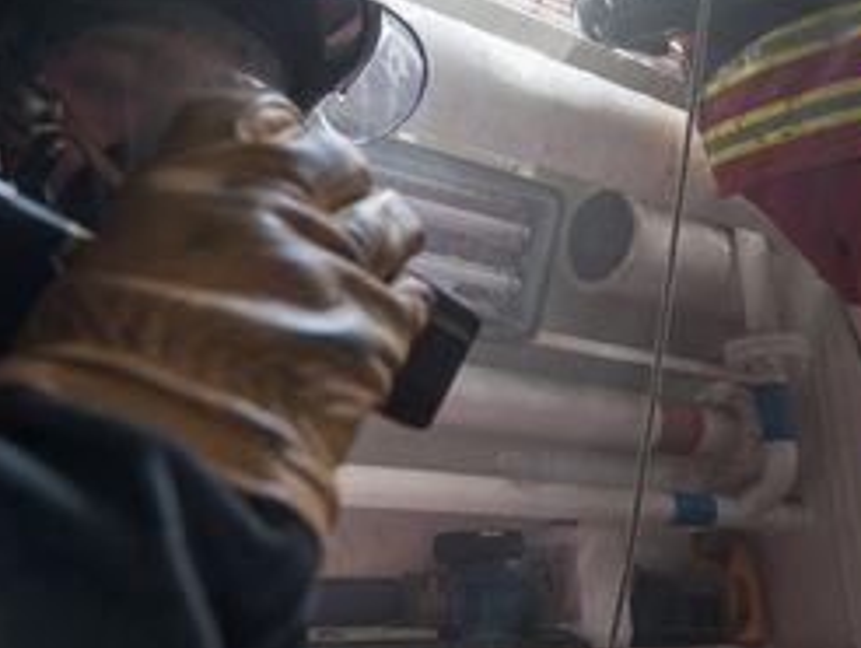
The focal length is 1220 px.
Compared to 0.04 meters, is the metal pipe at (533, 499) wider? Yes.
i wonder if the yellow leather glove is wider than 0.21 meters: No.
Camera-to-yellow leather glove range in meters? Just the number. 0.564
